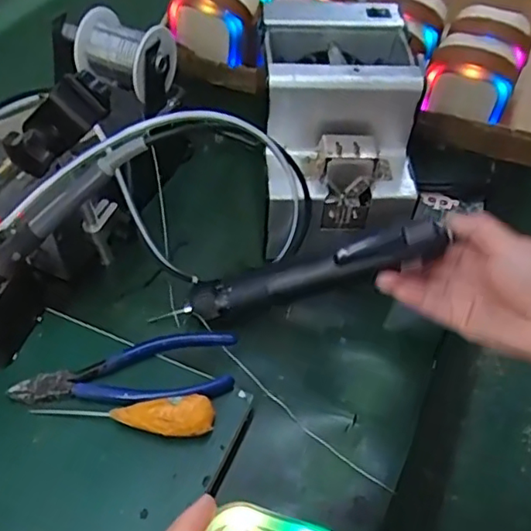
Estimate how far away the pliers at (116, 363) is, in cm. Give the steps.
Edge pixels: (7, 396), (232, 378)
True size parallel to the image plane ≈ 16.0 cm
Size in pixels = sqrt((232 - 7)^2 + (396 - 378)^2) = 226 px
Focal length ≈ 580 px
Depth = focal length * true size / size in pixels = 580 * 16.0 / 226 = 41.1 cm
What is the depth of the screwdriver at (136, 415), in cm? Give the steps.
Edge pixels: (32, 413), (215, 413)
True size parallel to the image plane ≈ 12.4 cm
Size in pixels = 215 - 32 = 183 px
Depth = focal length * true size / size in pixels = 580 * 12.4 / 183 = 39.3 cm
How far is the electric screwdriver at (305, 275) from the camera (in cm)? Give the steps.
Edge pixels: (189, 307), (448, 234)
True size parallel to the image plane ≈ 20.5 cm
Size in pixels = sqrt((448 - 189)^2 + (307 - 234)^2) = 269 px
Depth = focal length * true size / size in pixels = 580 * 20.5 / 269 = 44.2 cm
